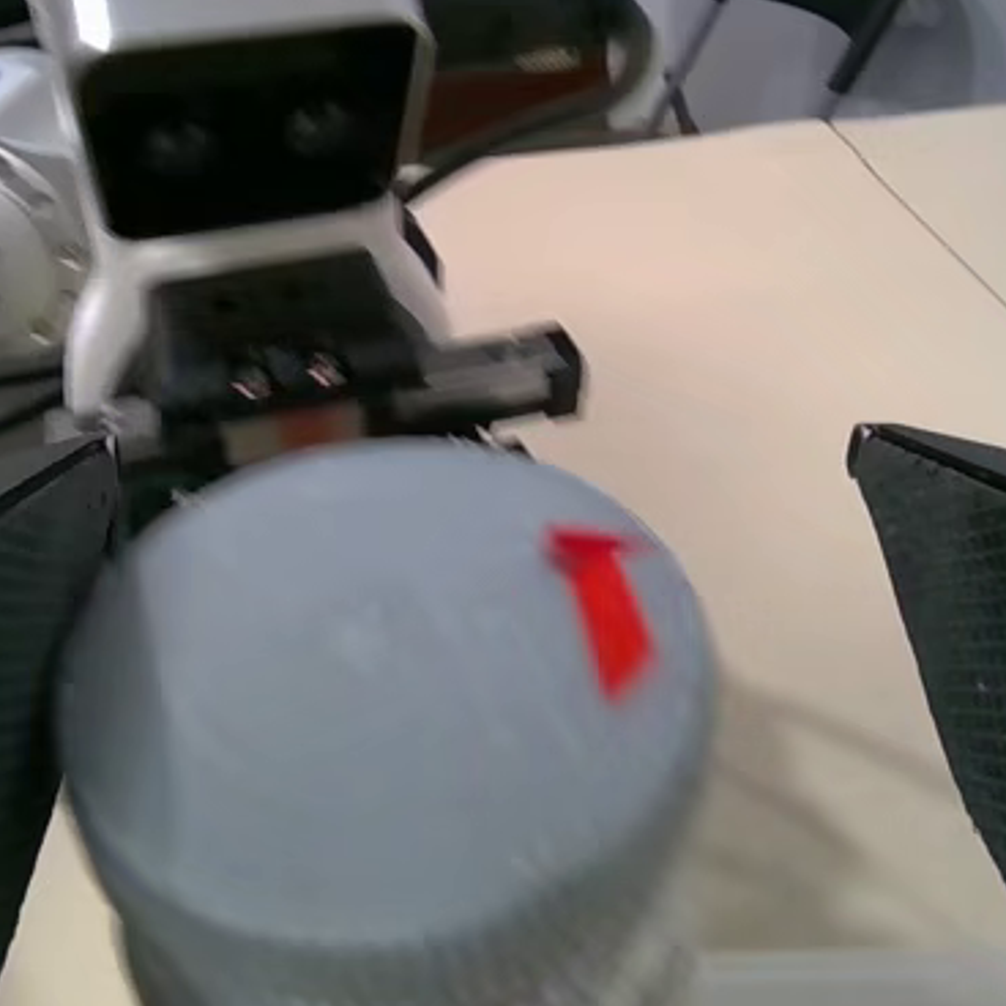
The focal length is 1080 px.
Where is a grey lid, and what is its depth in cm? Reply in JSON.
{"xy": [364, 794], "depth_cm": 6.9}
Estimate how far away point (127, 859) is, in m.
0.069
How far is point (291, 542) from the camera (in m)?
0.083
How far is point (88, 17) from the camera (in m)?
0.116
